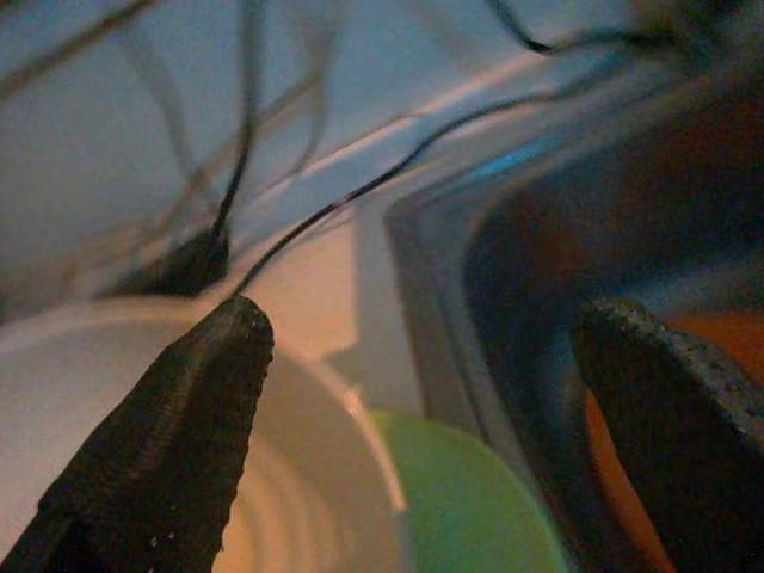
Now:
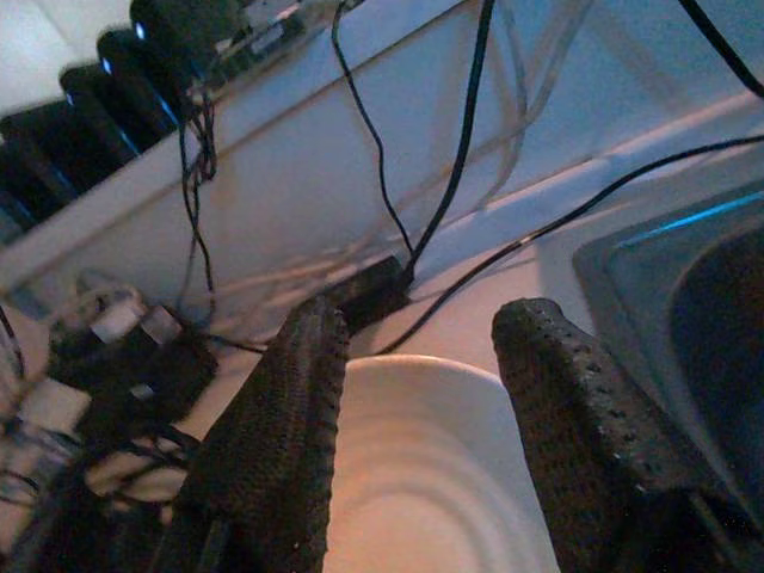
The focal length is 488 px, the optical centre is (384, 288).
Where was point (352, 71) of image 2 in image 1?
[130, 12]
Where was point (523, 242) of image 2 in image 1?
[340, 204]
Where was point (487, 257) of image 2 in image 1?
[307, 221]
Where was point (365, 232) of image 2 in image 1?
[174, 199]
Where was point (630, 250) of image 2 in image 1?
[435, 204]
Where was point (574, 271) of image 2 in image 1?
[385, 228]
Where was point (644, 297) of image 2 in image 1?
[443, 247]
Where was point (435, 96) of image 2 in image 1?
[229, 45]
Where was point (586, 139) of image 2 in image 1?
[392, 97]
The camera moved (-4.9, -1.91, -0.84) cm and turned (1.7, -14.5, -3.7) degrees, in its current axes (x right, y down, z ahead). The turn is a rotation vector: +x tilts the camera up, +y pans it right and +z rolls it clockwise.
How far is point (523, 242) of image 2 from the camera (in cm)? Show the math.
Match in image 1: (340, 204)
Lens distortion: small
Corrected for the turn = (340, 204) rotated by (-1.7, 14.5, 3.7) degrees = (469, 219)
Disparity in x = 469 - 523 = -54 px
Pixels from centre = 469 - 384 = 85 px
Depth = (focal length × move right - pixels from centre × move ahead) / disparity = (488 × (-4.9) - 85 × (-0.84)) / (-54) = (-2391.2 - (-71.4)) / (-54) = -2319.8 / (-54) = 43.0 cm
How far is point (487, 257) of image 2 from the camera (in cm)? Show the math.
Match in image 1: (307, 221)
Lens distortion: small
Corrected for the turn = (307, 221) rotated by (-1.7, 14.5, 3.7) degrees = (435, 235)
Disparity in x = 435 - 487 = -52 px
Pixels from centre = 435 - 384 = 51 px
Depth = (focal length × move right - pixels from centre × move ahead) / disparity = (488 × (-4.9) - 51 × (-0.84)) / (-52) = (-2391.2 - (-42.84)) / (-52) = -2348.36 / (-52) = 45.2 cm
